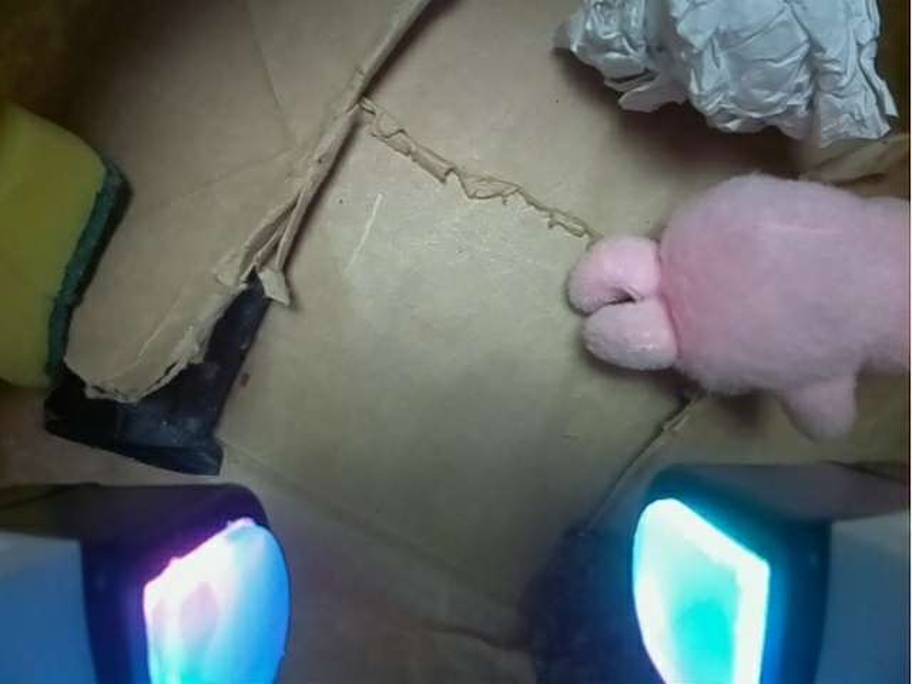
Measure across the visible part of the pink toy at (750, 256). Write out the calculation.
Actual size: about 4.1 cm
Edges: (725, 393), (765, 176)
Size in the image = sqrt((765 - 725)^2 + (393 - 176)^2) = 221 px
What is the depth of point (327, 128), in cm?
11.5
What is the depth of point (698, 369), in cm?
8.8
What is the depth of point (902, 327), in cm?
7.3
